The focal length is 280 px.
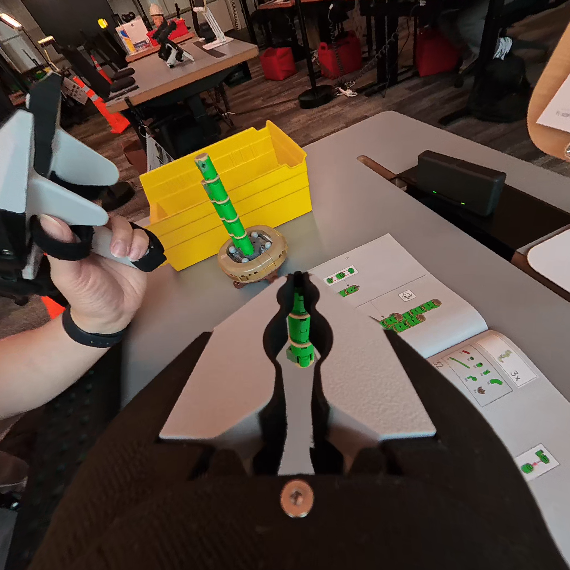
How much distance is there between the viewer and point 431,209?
0.43 metres

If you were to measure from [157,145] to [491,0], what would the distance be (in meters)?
2.04

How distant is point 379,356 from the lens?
0.271 ft

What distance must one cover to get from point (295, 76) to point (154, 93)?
3274mm

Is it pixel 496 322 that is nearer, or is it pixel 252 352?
pixel 252 352

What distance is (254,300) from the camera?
0.11m

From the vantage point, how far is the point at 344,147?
65.1cm

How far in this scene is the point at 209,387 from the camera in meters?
0.08

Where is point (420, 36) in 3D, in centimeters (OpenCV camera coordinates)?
(121.8, -218.8, 257.7)

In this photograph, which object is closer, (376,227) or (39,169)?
(39,169)

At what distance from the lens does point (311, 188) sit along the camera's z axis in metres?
0.57

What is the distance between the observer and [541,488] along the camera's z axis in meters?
0.19

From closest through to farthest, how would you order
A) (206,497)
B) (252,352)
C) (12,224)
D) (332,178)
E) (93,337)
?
(206,497), (252,352), (12,224), (93,337), (332,178)

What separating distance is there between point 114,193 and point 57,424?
279.2cm

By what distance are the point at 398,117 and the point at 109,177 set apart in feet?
2.15

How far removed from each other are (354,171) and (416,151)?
12.3 centimetres

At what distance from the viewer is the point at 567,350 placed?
24.7 centimetres

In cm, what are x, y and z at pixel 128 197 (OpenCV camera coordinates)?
(-138.6, -76.5, 268.9)

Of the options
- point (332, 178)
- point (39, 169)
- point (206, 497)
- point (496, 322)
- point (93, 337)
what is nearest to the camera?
point (206, 497)

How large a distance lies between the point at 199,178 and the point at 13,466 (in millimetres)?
527

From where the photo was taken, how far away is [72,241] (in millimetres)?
230

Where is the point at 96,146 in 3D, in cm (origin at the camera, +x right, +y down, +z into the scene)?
(-261.2, -192.1, 428.4)
